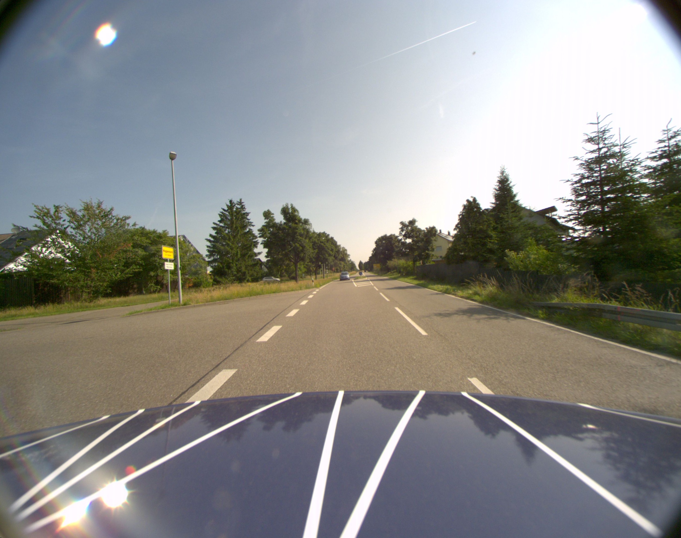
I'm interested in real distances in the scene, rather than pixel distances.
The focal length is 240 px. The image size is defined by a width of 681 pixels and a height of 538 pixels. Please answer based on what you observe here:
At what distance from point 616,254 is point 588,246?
185 centimetres

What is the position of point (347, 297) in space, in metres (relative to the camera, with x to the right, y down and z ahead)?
(0.32, 1.58, 14.47)

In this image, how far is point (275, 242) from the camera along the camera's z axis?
95.5ft

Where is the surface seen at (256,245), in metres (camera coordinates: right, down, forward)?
(-15.21, -4.67, 42.79)

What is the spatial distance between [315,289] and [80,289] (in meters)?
17.3

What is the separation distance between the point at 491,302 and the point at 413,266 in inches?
1183

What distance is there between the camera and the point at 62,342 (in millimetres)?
7150

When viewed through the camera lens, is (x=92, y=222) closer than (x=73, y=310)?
No

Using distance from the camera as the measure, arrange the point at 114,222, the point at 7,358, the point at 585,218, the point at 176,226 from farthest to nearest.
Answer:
the point at 114,222 > the point at 176,226 > the point at 585,218 > the point at 7,358

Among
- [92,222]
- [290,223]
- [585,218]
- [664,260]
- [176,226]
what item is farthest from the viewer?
[290,223]

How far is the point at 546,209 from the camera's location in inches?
1555

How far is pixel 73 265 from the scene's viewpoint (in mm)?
17883

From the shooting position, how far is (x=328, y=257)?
41619 mm

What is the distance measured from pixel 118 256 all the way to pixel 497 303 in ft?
88.4

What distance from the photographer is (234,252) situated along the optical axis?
40227 mm

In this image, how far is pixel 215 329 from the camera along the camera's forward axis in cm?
740

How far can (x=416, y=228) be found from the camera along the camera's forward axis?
3498cm

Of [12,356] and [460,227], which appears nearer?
[12,356]

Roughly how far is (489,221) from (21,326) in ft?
95.5

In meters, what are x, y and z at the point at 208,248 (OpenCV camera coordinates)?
(-23.27, -3.96, 41.61)

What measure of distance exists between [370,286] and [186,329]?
1473cm

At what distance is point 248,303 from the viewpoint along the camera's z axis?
13.6m

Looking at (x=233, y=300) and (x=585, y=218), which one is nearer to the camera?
(x=585, y=218)
